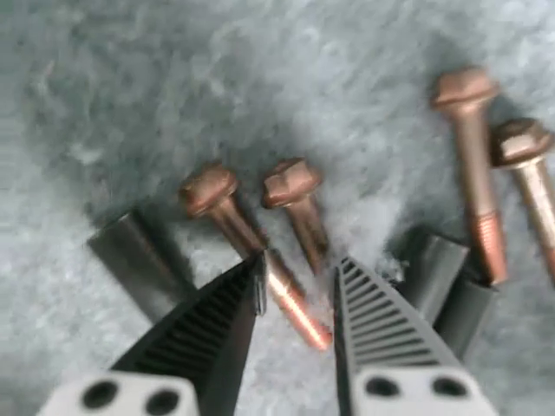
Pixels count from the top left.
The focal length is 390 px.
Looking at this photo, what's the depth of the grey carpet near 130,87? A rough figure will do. about 11 cm
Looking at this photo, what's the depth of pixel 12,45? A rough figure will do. about 10 cm
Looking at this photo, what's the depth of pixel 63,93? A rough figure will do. about 11 cm
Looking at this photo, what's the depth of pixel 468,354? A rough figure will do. about 13 cm
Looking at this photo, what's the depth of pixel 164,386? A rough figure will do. about 8 cm
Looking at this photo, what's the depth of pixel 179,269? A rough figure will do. about 12 cm
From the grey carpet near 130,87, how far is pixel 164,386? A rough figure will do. about 8 cm
